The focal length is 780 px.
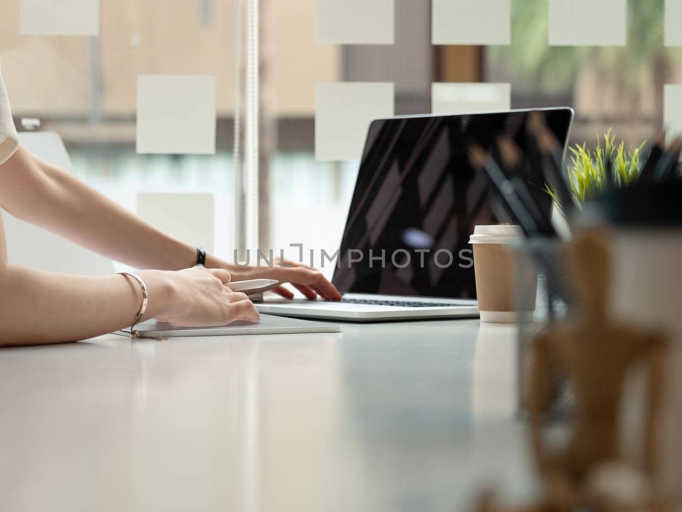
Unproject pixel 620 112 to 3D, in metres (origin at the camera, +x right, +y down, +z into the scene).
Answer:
(0.79, -0.40, 2.20)

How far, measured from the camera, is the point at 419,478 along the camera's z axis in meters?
0.30

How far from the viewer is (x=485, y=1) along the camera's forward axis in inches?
86.0

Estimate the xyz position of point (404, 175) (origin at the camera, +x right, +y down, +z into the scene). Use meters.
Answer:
(0.12, -0.15, 1.49)

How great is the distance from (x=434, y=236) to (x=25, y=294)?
77cm

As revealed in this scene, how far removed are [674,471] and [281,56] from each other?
82.9 inches

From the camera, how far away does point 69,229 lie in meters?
1.34

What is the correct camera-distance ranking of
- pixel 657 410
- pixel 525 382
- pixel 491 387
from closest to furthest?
pixel 657 410
pixel 525 382
pixel 491 387

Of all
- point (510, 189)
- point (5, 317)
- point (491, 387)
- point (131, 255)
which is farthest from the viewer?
point (131, 255)

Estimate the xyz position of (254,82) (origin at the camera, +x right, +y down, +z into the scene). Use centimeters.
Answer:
(-25, -49, 222)

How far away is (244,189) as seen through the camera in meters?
2.24

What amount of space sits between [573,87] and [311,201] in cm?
80

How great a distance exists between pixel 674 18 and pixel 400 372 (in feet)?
6.50

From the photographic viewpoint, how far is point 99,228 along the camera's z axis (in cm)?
136

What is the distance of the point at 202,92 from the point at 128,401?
1822 millimetres

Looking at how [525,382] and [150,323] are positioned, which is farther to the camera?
[150,323]

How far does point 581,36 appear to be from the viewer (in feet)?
7.19

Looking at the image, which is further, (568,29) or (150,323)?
(568,29)

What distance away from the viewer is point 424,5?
2188 mm

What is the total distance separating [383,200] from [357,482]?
1214mm

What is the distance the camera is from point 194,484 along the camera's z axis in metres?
0.31

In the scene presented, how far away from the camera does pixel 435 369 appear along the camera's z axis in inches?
24.3

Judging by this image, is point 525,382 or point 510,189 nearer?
point 510,189
